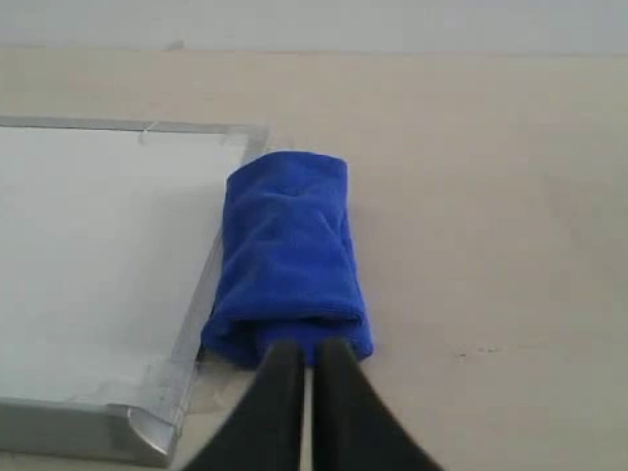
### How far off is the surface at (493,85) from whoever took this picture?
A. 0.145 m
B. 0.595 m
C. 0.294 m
B

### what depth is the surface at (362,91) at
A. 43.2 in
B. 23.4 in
B

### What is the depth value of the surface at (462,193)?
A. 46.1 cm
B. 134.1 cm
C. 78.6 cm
A

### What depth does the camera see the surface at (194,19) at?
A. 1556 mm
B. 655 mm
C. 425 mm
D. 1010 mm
B

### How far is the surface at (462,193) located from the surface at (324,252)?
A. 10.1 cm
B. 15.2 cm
B

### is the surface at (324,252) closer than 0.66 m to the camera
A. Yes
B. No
A

